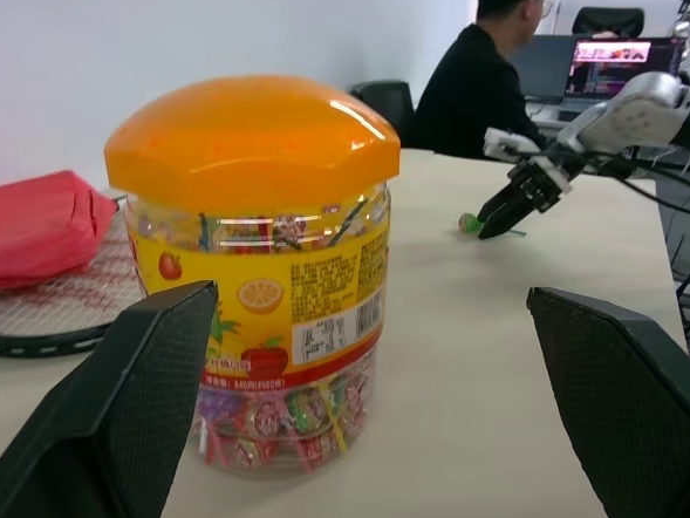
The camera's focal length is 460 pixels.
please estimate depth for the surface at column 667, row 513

60 mm.

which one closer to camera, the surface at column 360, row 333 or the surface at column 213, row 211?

The surface at column 213, row 211.

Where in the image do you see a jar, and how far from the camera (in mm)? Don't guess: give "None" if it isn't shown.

column 252, row 281, 188 mm

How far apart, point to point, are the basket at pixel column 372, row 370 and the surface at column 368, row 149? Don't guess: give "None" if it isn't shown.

None

